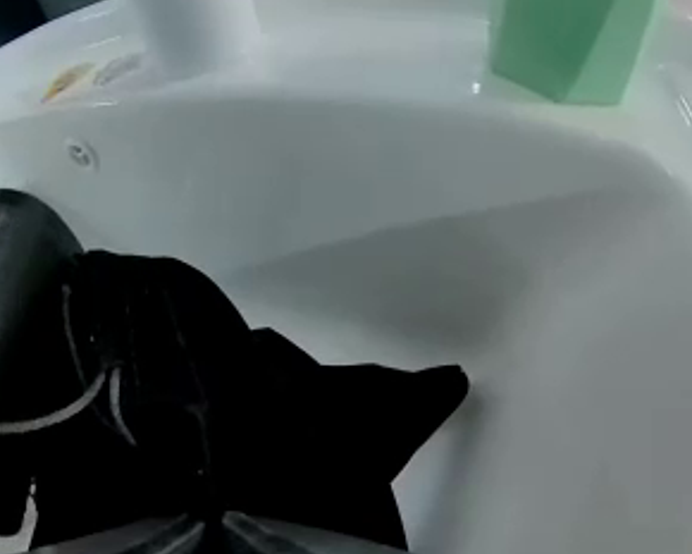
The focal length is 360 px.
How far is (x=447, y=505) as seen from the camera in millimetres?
165

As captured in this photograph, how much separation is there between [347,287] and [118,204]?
15.8cm

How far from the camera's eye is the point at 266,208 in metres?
0.177

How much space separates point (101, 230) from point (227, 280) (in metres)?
0.111

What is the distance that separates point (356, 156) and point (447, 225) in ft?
0.145

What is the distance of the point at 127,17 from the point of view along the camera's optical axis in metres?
0.194

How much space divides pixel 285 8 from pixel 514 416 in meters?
0.237

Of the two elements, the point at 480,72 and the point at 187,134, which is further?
the point at 187,134

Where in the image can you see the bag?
[246,414]

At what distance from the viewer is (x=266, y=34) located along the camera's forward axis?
0.161 m

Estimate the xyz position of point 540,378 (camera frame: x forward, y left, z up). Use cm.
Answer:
(17.5, -9.7, -4.6)

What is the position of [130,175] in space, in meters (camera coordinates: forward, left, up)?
(0.185, 0.122, 0.065)

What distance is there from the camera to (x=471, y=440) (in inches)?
7.03

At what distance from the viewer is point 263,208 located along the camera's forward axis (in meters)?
0.177

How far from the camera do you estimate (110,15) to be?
0.197 metres

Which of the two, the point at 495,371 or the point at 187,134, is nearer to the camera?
the point at 187,134

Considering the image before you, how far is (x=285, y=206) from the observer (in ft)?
0.563
